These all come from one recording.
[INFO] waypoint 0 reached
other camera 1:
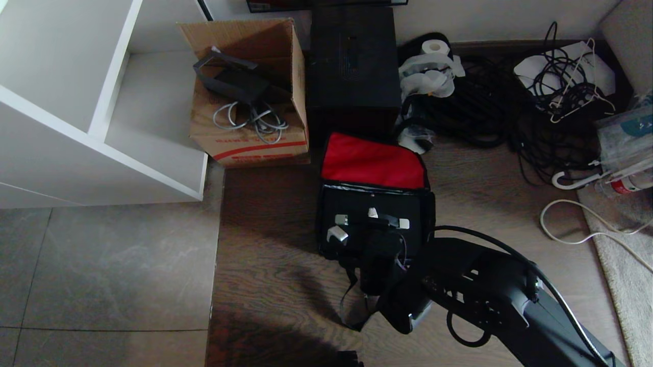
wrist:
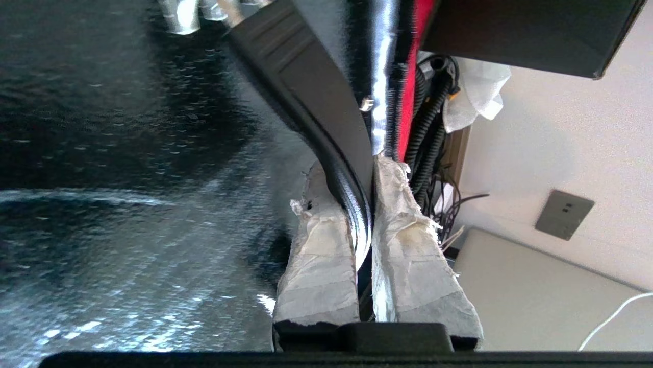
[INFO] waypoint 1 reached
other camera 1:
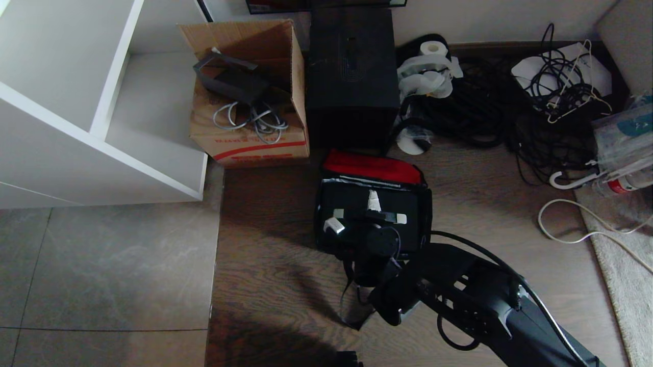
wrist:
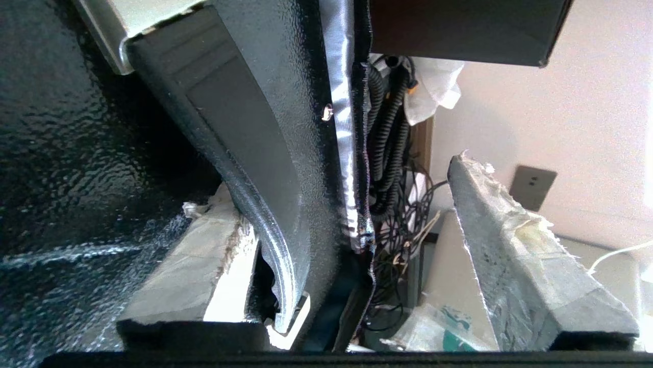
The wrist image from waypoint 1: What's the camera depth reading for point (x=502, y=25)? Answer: The depth is 0.208 m.
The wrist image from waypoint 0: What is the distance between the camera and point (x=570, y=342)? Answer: It's 0.856 m away.
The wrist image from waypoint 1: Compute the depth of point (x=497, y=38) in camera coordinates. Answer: It's about 0.215 m away.
